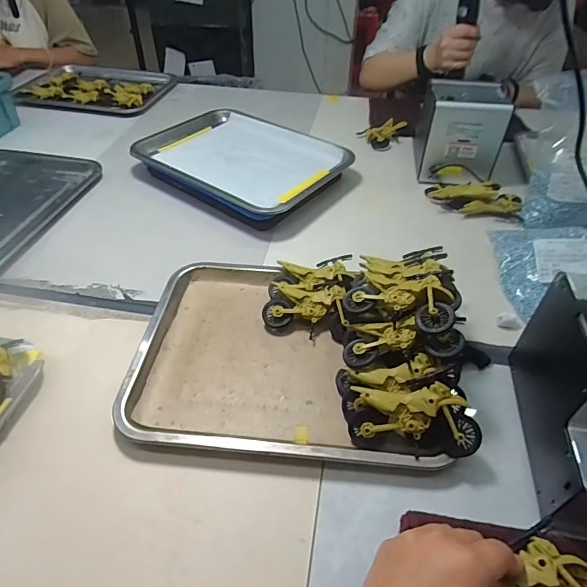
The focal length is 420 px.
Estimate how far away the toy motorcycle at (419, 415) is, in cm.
40.2
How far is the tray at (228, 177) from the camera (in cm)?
78.0
